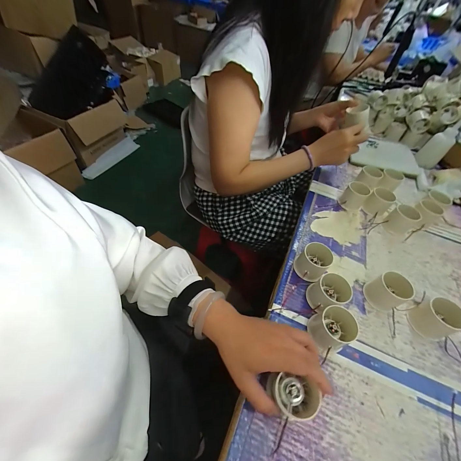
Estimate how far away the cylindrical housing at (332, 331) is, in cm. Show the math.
Endpoints: (313, 340), (353, 316)
Physical size ≈ 7.0 cm
Size in pixels = √((353 − 313)² + (340 − 316)²) = 47 px
Focal length ≈ 220 px
Depth = focal length × physical size ÷ size in pixels = 220 × 7.0 ÷ 47 = 32.8 cm
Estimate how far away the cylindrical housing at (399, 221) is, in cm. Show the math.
Endpoints: (388, 231), (413, 207)
Physical size ≈ 7.8 cm
Size in pixels = √((413 − 388)² + (231 − 207)²) = 35 px
Depth = focal length × physical size ÷ size in pixels = 220 × 7.8 ÷ 35 = 49.0 cm
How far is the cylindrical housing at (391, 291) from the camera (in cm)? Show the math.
Endpoints: (367, 302), (409, 281)
Physical size ≈ 7.9 cm
Size in pixels = √((409 − 367)² + (302 − 281)²) = 47 px
Depth = focal length × physical size ÷ size in pixels = 220 × 7.9 ÷ 47 = 37.0 cm
